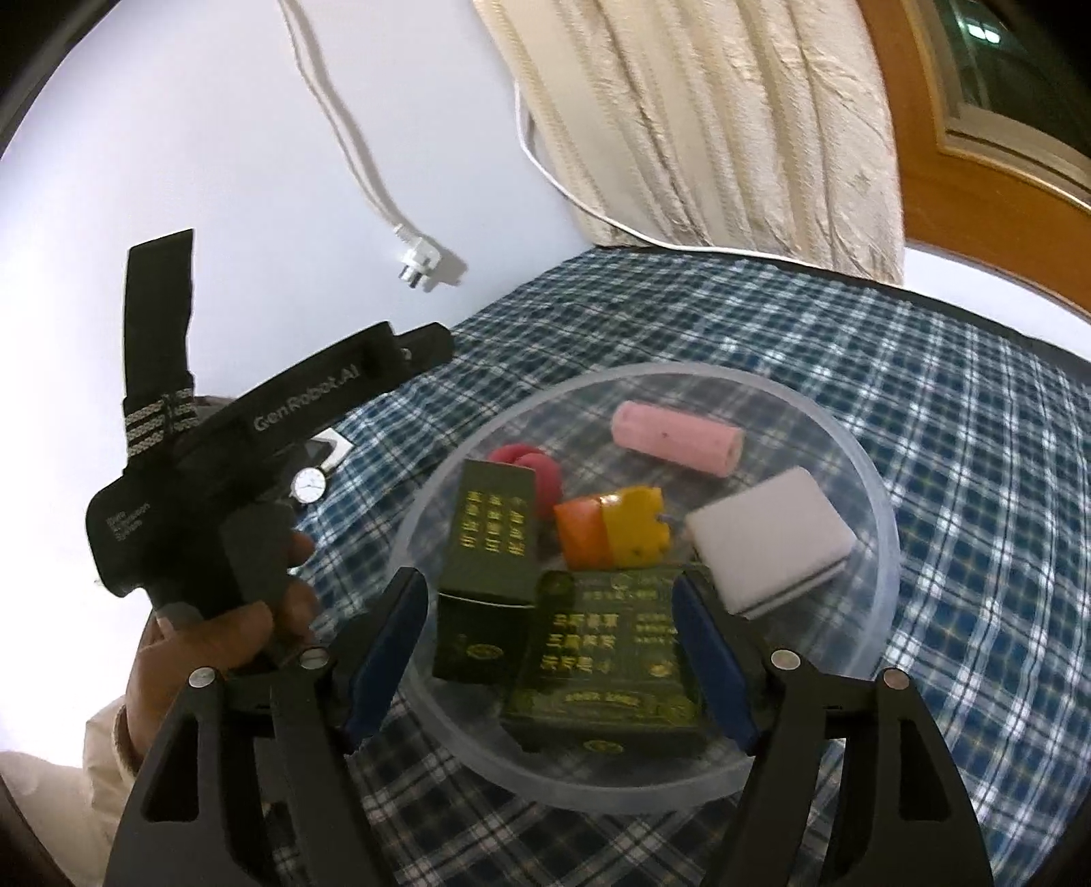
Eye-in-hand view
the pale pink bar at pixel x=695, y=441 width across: 2.6 centimeters
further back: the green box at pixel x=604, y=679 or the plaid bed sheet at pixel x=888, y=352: the plaid bed sheet
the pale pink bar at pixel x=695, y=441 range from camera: 19.9 centimeters
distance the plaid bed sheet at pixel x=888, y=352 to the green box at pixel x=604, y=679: 30.4 centimeters
